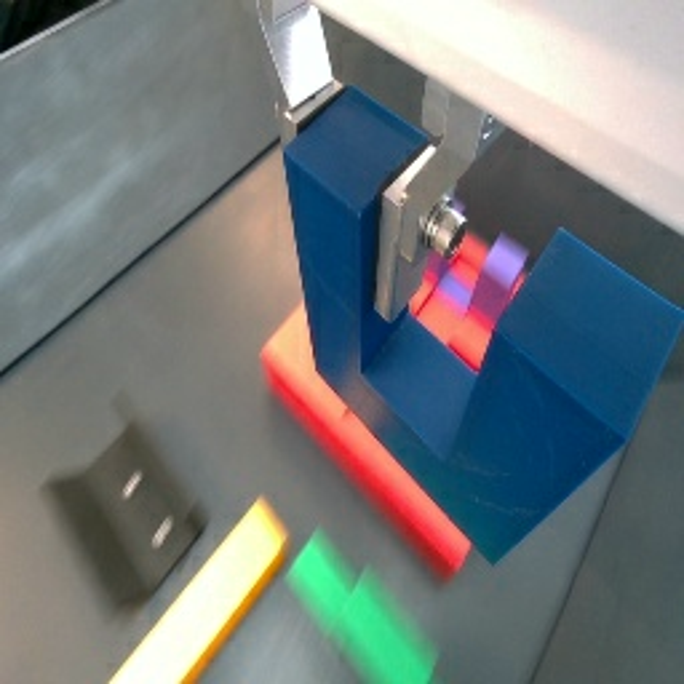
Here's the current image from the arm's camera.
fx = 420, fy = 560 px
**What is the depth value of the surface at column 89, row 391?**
Looking through the camera, the surface at column 89, row 391 is about 45.2 cm away.

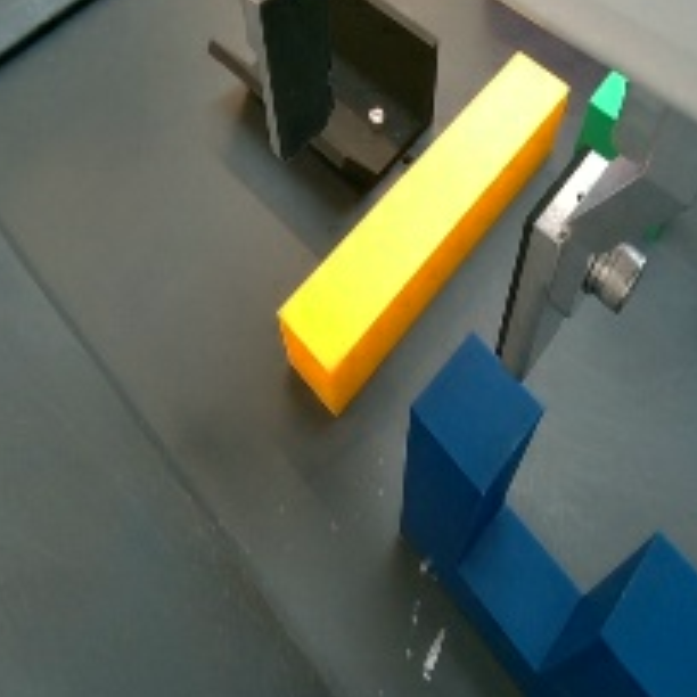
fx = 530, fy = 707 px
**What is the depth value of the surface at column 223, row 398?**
Looking through the camera, the surface at column 223, row 398 is about 28.4 cm away.

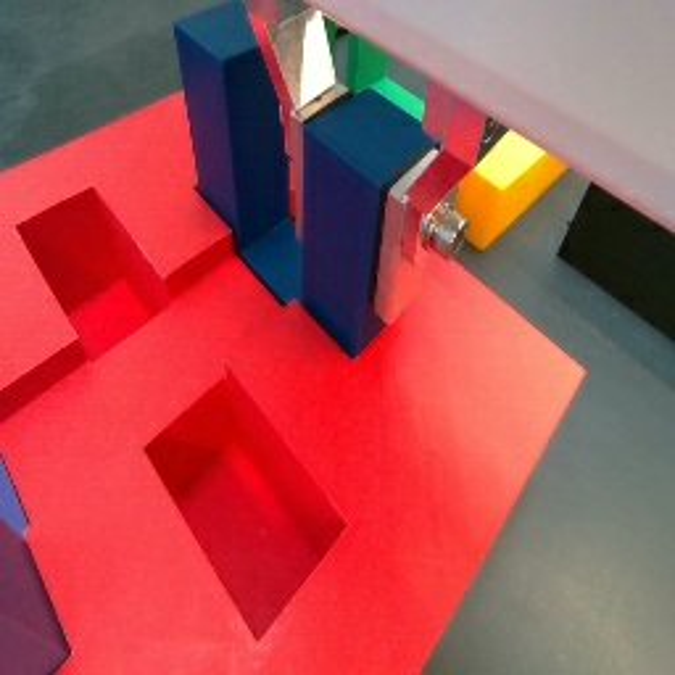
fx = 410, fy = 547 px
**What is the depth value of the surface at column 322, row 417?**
Looking through the camera, the surface at column 322, row 417 is about 13.8 cm away.

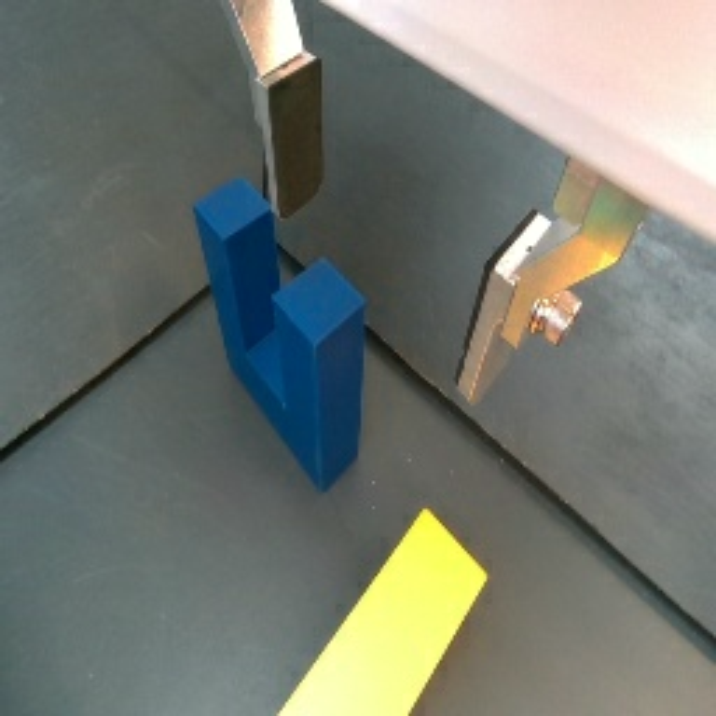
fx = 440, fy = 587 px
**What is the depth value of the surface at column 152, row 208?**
Looking through the camera, the surface at column 152, row 208 is about 30.8 cm away.

